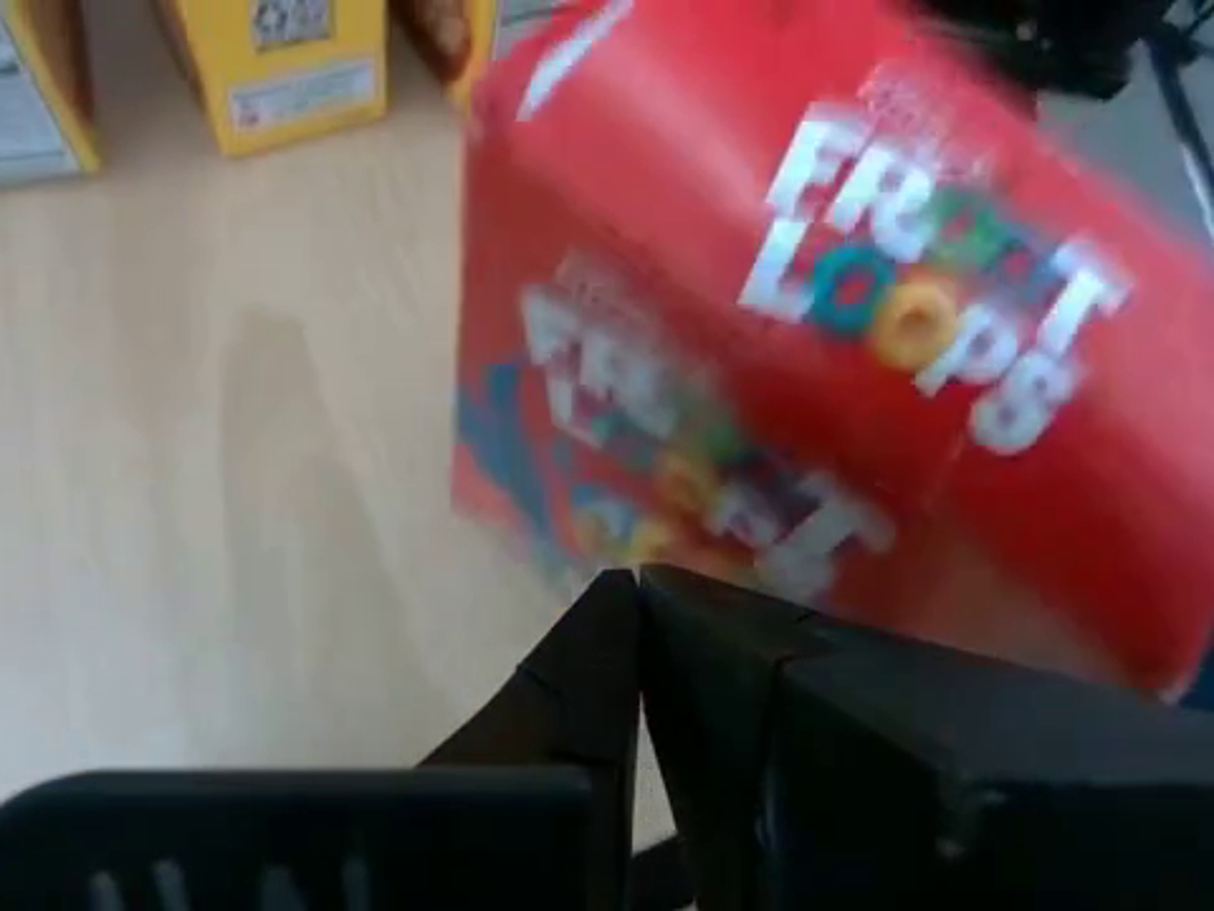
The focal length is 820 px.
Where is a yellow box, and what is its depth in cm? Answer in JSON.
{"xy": [284, 59], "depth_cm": 18.3}
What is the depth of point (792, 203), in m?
0.087
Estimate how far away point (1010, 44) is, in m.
0.480
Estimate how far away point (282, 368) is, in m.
0.196
